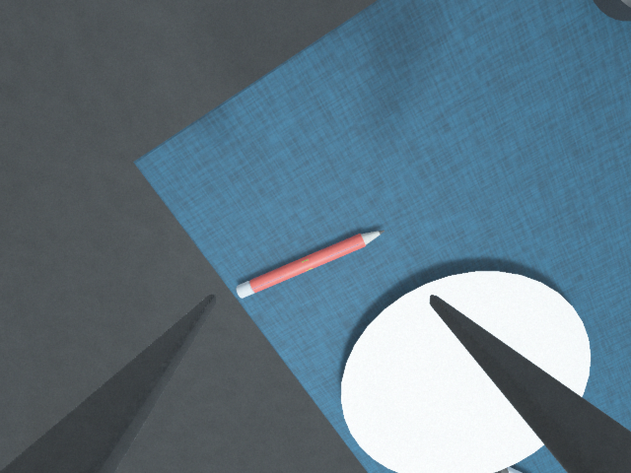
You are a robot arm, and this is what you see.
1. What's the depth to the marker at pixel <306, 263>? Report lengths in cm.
Depth: 28.4 cm.
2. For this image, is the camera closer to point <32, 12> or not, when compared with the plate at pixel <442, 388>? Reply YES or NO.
NO
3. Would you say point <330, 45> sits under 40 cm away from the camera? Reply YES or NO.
YES
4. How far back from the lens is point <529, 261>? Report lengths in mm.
307 mm.
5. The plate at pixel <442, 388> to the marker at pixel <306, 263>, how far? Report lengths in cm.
I'd say 21.3 cm.
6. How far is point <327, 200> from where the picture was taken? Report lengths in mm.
It's roughly 282 mm from the lens.
